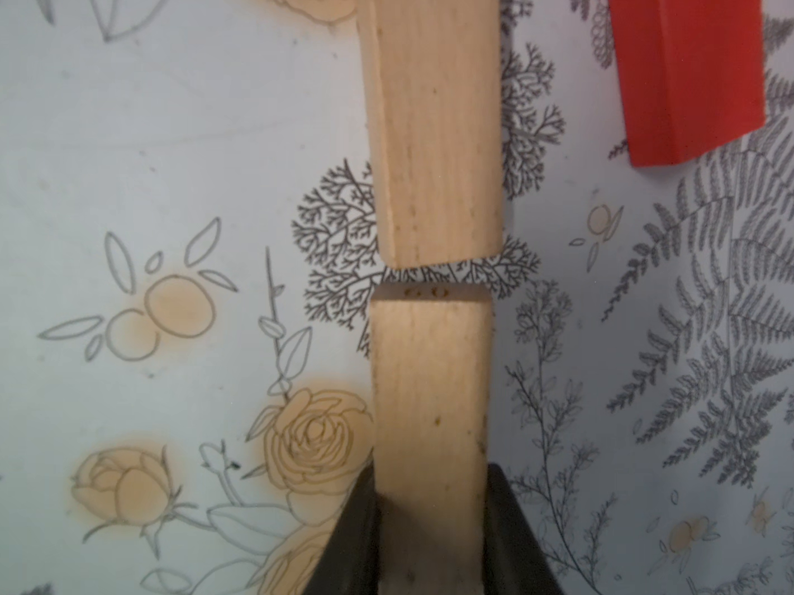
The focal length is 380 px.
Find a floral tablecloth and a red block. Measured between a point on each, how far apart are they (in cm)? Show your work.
Floral tablecloth: at (115, 168), depth ≈ 7.2 cm
Red block: at (684, 47), depth ≈ 8.8 cm
Offset in the image plane ≈ 12.4 cm
Depth offset = 8.8 − 7.2 = 1.6 cm
Straight-line distance = √(offset in the image plane² + depth offset²) = √(12.4² + 1.6²) = 12.5 cm
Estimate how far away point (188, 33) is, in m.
0.071
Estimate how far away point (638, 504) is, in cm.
13.7
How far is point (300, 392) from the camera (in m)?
0.091
